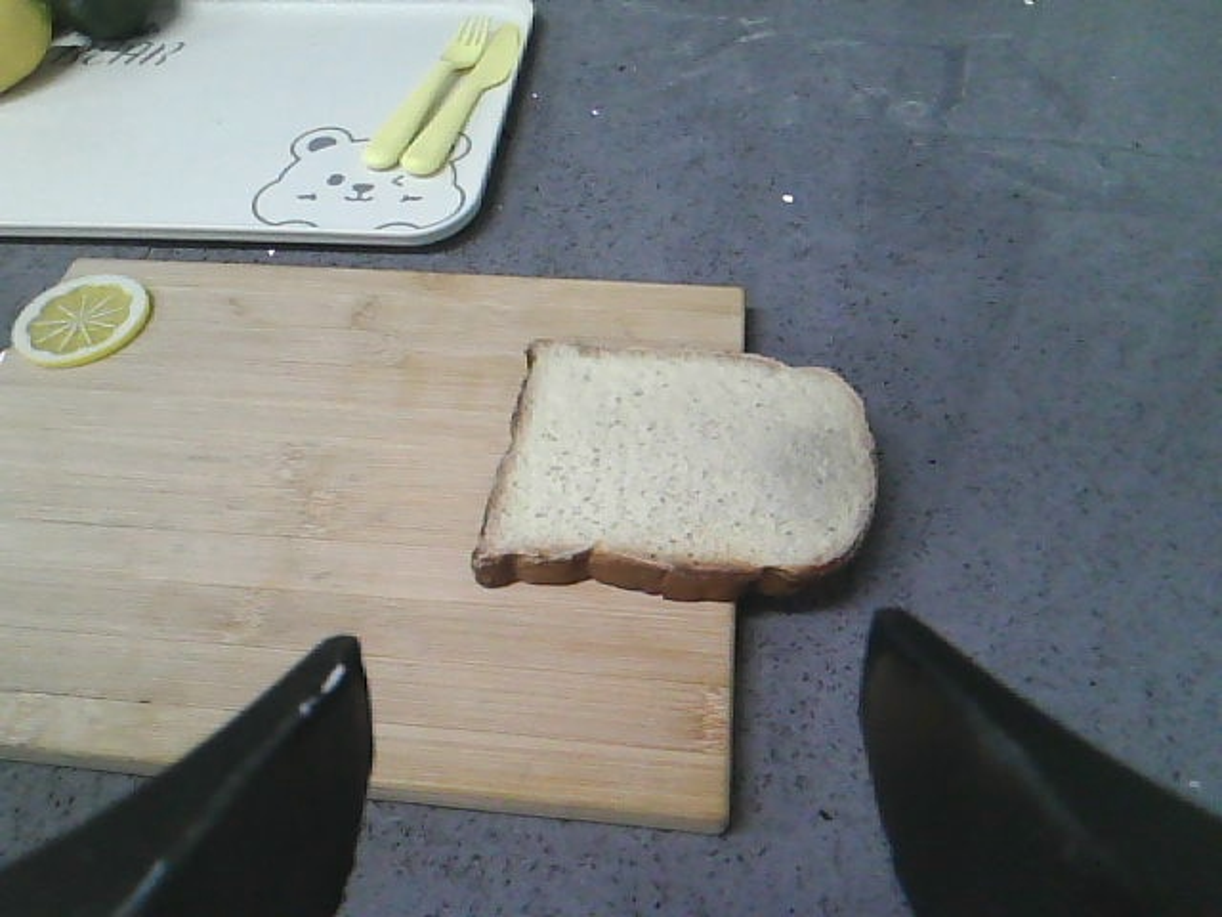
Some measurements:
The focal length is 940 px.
the bread slice is the destination; in depth from the camera, the bear drawing goes closer
Measured along the camera's axes, the move that sends the bread slice at column 690, row 476 to where the cutting board at column 243, row 488 is comes to 17.2 centimeters to the left, 0.6 centimeters down and 2.8 centimeters forward.
Vertical direction in the photo, the bear drawing to the bread slice: down.
With the bread slice as the reference, the bear drawing lies to the left in the picture.
